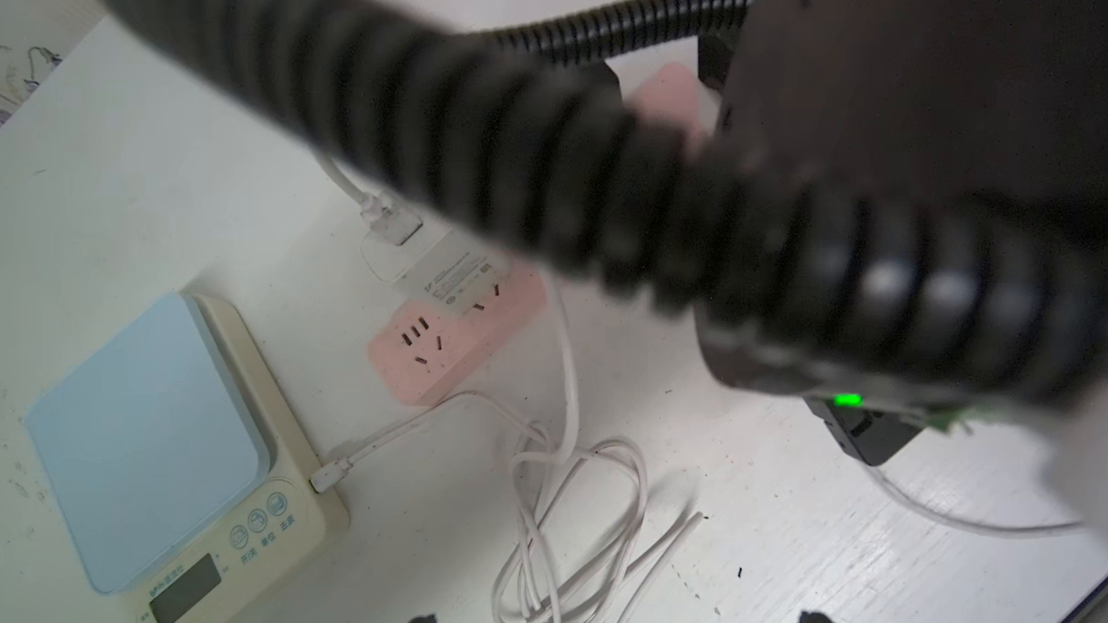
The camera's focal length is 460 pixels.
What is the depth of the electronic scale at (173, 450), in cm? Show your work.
Physical size ≈ 17.3 cm
Opposite edges: (91, 358), (275, 586)
Apparent size = √((275 − 91)² + (586 − 358)²) = 293 px
Distance = focal length × physical size / apparent size = 460 × 17.3 / 293 = 27.2 cm
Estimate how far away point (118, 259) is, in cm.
32.4
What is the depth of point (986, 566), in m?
0.225
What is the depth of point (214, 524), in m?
0.267
